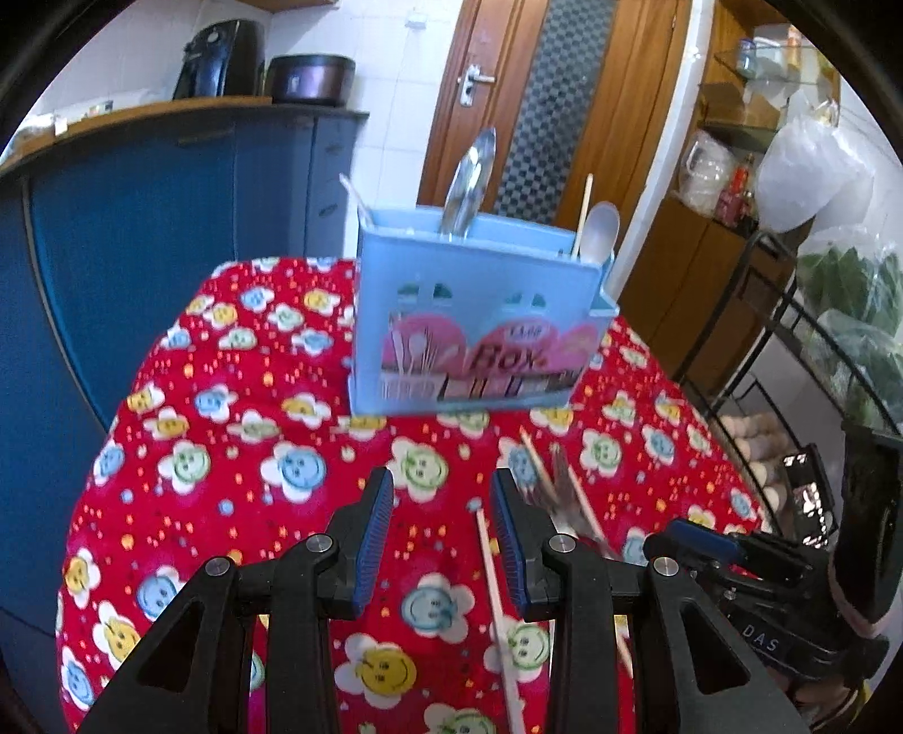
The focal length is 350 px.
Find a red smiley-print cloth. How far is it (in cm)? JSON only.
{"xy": [233, 452], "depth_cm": 18.5}
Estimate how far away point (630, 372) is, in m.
0.370
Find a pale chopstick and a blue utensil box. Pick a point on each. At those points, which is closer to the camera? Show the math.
Pale chopstick: pixel (509, 678), depth ~ 12.8 cm
Blue utensil box: pixel (490, 319), depth ~ 20.0 cm
Depths: 12.8 < 20.0
Closer: pale chopstick
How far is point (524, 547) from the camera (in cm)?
7.8
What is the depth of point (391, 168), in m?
1.183
